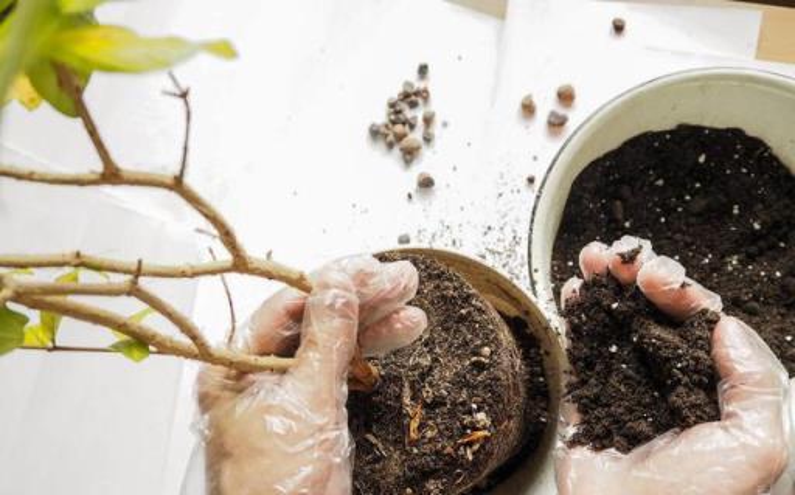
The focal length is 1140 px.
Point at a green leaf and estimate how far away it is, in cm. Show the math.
Location: (126, 50)
Edge pixels: (50, 47), (235, 53)
Size in pixels = sqrt((235 - 50)**2 + (53 - 47)**2) = 185 px
Actual size ~ 6.5 cm
Distance from the camera = focal length * actual size / size in pixels = 1140 * 6.5 / 185 = 40.1 cm
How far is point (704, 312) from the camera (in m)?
0.691
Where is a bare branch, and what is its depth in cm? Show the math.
Location: (152, 335)
Edge pixels: (13, 298), (289, 366)
Size in pixels = sqrt((289 - 13)**2 + (366 - 298)**2) = 284 px
Actual size ~ 13.4 cm
Distance from the camera = focal length * actual size / size in pixels = 1140 * 13.4 / 284 = 53.8 cm
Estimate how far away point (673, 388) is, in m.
0.680
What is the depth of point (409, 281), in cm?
71.0
